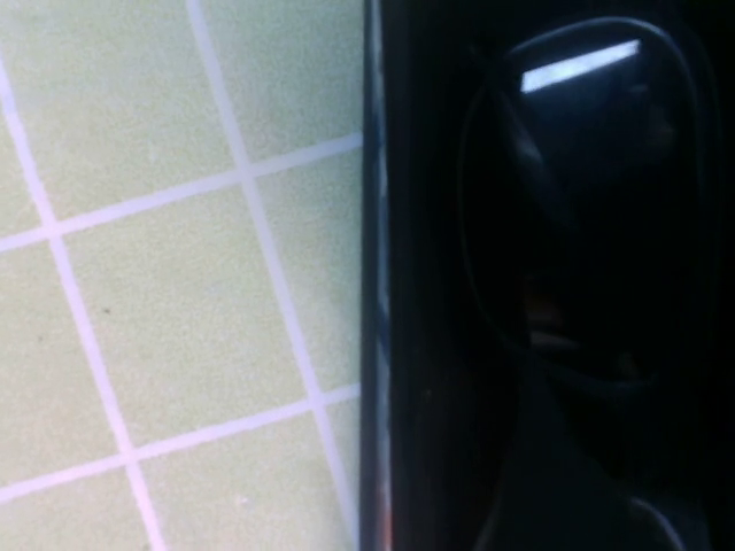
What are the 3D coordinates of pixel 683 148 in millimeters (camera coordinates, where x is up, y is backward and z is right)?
(25, -125, 57)

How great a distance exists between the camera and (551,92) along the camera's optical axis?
12.3 centimetres

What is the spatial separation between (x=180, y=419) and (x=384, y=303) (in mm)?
48

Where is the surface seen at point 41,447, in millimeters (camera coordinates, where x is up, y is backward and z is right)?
(-32, -143, -66)

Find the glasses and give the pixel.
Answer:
[574, 207]

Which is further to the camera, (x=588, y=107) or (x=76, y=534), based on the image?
(x=76, y=534)

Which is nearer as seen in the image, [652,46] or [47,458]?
[652,46]

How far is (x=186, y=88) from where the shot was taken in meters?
0.134

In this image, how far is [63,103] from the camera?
134 mm

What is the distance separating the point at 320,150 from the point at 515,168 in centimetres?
3.7

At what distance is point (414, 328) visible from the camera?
0.130 m

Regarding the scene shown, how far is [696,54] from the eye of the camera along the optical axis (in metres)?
0.122

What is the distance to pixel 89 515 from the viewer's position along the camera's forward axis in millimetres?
144

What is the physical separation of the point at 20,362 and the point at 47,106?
0.051 m

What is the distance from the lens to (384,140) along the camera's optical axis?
13.0 centimetres

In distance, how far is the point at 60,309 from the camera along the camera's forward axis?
5.48 inches

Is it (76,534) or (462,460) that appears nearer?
(462,460)

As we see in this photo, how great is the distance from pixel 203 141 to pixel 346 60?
3.1cm
